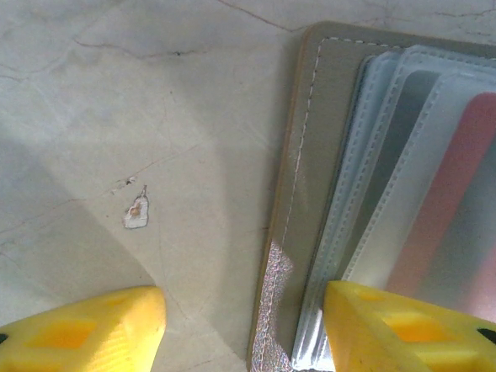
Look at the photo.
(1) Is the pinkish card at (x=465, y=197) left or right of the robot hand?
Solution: Right.
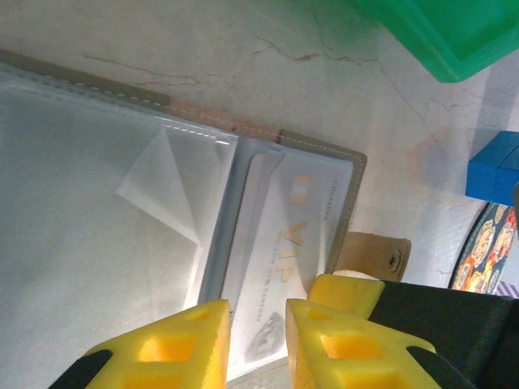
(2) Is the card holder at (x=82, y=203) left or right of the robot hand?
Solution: Left.
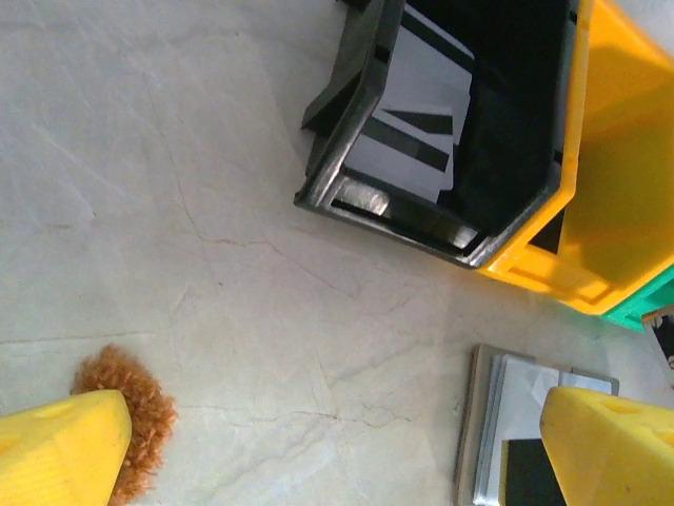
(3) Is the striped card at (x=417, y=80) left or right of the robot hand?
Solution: Right.
